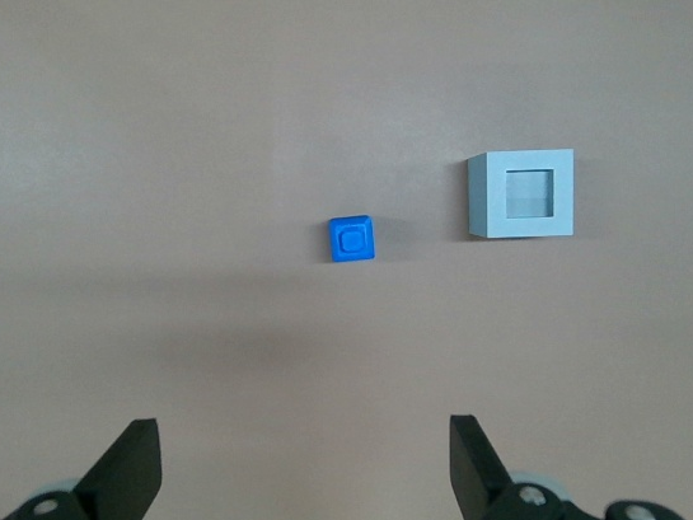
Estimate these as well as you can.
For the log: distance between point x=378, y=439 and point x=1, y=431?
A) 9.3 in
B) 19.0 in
B
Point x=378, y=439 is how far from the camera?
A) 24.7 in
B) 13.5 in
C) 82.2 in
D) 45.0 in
A
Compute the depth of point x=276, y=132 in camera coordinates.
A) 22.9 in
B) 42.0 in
A
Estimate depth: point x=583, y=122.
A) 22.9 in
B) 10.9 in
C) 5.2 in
A
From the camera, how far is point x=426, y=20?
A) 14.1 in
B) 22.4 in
B
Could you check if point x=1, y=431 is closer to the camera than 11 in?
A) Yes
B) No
B
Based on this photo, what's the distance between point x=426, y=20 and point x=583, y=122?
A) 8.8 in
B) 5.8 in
A
